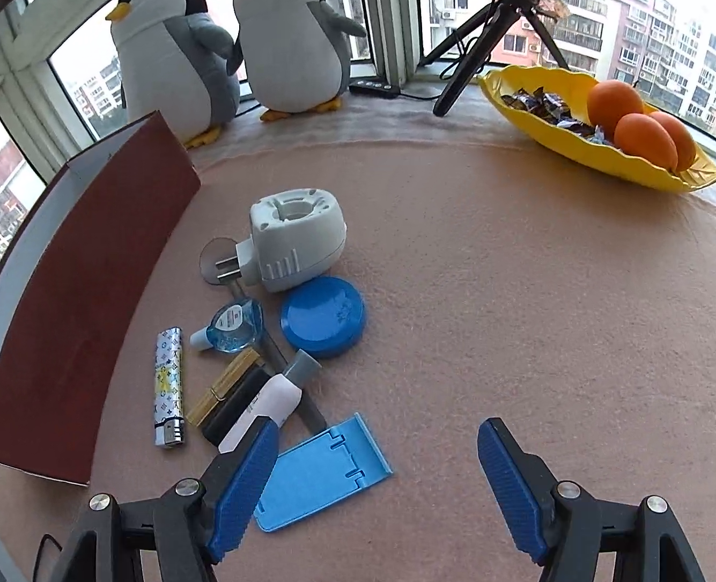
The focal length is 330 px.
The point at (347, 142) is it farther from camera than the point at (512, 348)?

Yes

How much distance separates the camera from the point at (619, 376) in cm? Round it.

Around 15 centimetres

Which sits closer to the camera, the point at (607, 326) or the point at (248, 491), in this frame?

The point at (248, 491)

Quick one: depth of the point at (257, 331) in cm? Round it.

Around 19 centimetres

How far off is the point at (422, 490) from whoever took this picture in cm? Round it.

Around 14 centimetres

